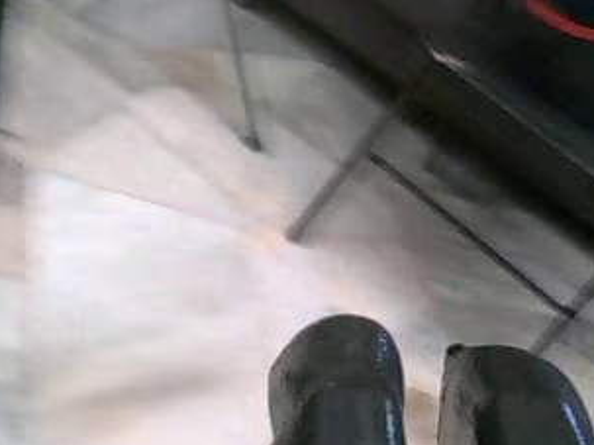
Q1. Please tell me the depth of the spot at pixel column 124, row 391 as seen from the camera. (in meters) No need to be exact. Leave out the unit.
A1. 1.02

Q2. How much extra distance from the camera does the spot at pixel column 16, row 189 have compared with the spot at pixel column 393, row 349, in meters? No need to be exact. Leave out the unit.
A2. 1.13

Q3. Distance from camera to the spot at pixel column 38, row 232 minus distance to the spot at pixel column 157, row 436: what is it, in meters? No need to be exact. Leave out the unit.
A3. 0.19

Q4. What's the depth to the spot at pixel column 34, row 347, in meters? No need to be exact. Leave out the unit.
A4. 1.03

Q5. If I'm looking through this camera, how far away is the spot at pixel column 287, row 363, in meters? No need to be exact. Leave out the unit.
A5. 0.09

